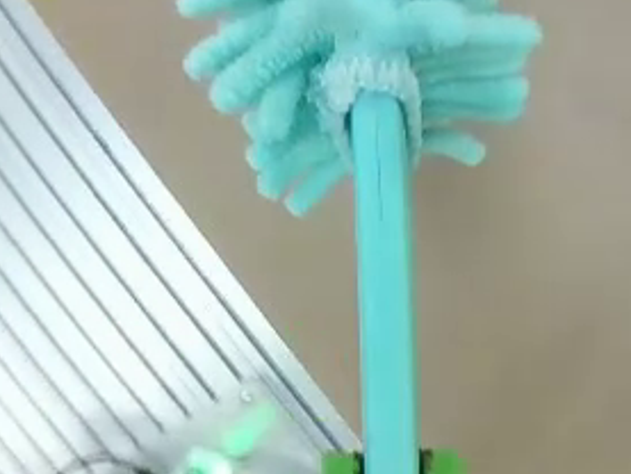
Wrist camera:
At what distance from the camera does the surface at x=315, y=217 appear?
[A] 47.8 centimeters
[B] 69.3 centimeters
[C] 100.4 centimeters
A
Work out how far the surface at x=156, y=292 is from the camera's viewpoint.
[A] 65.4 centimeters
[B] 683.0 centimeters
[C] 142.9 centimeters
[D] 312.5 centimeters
A
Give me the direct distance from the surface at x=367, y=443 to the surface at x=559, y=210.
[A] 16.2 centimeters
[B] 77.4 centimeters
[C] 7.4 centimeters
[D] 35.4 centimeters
D
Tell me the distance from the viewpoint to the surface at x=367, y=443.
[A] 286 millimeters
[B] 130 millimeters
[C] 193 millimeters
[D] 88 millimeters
B
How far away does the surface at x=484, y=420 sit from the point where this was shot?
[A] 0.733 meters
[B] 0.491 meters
B
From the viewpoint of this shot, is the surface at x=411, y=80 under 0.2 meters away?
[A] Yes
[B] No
A
